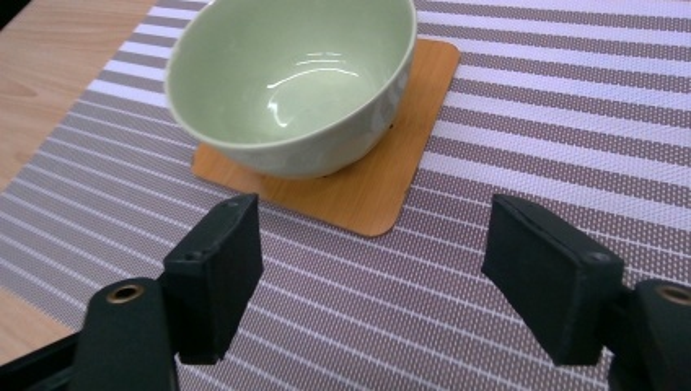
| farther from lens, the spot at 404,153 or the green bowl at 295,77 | green bowl at 295,77 |
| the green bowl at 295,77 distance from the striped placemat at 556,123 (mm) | 156 |
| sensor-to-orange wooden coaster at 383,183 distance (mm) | 193 |
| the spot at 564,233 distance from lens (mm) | 76 |
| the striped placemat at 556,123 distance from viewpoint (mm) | 191 |
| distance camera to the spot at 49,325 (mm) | 203 |
